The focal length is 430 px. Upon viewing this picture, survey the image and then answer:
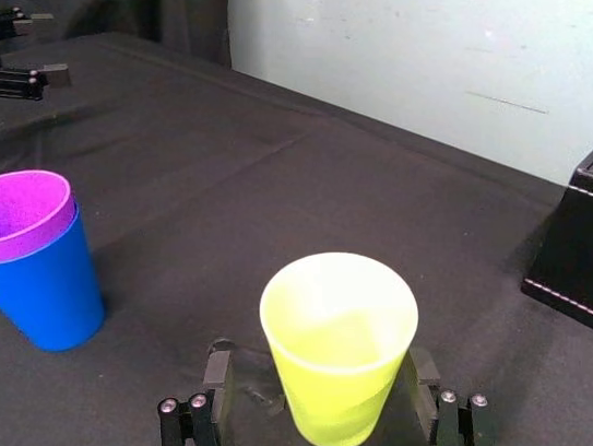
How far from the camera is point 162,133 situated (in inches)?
18.83

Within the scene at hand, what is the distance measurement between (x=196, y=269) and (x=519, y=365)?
0.216m

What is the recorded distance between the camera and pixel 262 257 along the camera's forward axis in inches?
12.53

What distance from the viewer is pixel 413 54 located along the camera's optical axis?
0.709m

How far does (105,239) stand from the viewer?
338 millimetres

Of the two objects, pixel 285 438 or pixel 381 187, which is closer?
pixel 285 438

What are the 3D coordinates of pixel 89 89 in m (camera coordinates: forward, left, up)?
(0.589, 0.287, 0.185)

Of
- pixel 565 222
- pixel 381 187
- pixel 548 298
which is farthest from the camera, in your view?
pixel 381 187

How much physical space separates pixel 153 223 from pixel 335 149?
7.75 inches

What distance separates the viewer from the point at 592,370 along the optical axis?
24.2 centimetres

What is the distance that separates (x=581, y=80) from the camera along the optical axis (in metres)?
0.555

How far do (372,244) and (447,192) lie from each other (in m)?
0.099

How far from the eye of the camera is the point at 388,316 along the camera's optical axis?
0.623ft

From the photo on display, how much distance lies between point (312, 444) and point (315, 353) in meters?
0.045

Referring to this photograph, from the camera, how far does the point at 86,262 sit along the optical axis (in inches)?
9.52

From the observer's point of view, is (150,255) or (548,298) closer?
(548,298)

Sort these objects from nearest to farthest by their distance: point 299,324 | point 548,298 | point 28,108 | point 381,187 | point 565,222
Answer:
1. point 299,324
2. point 565,222
3. point 548,298
4. point 381,187
5. point 28,108

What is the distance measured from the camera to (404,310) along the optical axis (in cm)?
17.6

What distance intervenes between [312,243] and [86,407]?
183mm

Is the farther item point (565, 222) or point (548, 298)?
point (548, 298)

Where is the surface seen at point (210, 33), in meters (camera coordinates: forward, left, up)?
(0.844, 0.170, 0.373)

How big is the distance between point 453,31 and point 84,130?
0.535 m

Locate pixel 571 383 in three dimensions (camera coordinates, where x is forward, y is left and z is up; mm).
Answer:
(236, -151, -88)
